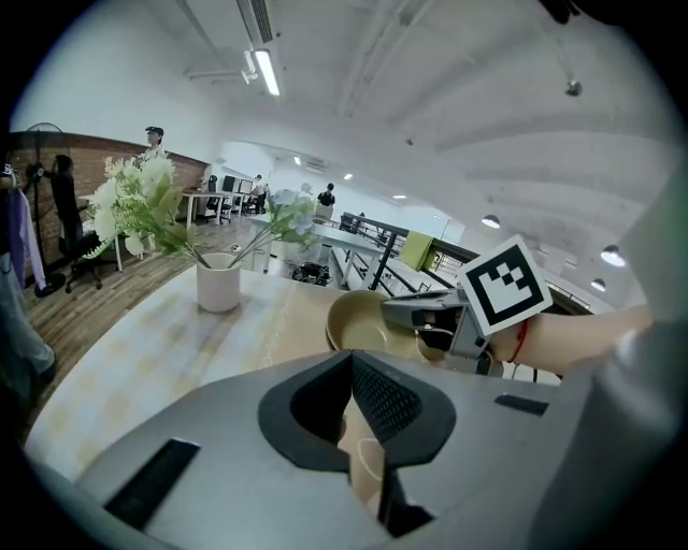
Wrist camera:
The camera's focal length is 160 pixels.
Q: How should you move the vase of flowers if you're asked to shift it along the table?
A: Grip it gently and keep it upright.
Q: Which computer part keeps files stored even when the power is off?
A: The storage drive, such as an SSD or hard disk.
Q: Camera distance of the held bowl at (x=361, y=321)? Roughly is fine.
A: 232 millimetres.
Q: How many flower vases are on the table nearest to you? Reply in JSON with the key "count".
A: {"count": 1}
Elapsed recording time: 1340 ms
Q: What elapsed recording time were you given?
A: 1340 ms
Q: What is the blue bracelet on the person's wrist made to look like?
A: The bracelet is red, not blue; it looks like a thin cord.
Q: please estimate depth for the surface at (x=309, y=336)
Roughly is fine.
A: 288 millimetres.
